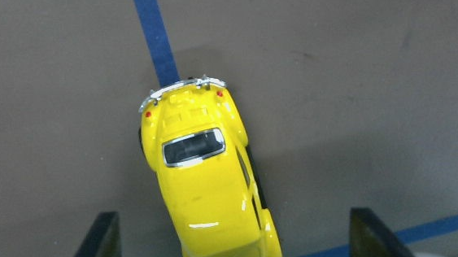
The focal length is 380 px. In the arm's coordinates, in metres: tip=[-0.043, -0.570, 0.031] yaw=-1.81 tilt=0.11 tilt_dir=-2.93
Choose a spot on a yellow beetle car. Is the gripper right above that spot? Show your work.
Yellow beetle car: at (192, 132)
Going straight down, the gripper lands at: (232, 218)
Error right in the image ≈ -0.016 m
Error up in the image ≈ 0.038 m
Image right, in the arm's axes = (cos(yaw), sin(yaw)) = (cos(-1.81), sin(-1.81)) = (-0.237, -0.972)
Image up, in the arm's axes = (-sin(yaw), cos(yaw)) = (0.972, -0.237)
Move = error right · image right + error up · image up = -0.016 · (-0.237, -0.972) + 0.038 · (0.972, -0.237) = (0.041, 0.007) m
Goal = tip + move = (-0.043, -0.570) + (0.041, 0.007) = (-0.002, -0.563) m
Length of the move = √(0.041² + 0.007²) = 0.042 m
Lined up (within 0.02 m)? 0.042 ≥ 0.02, so no
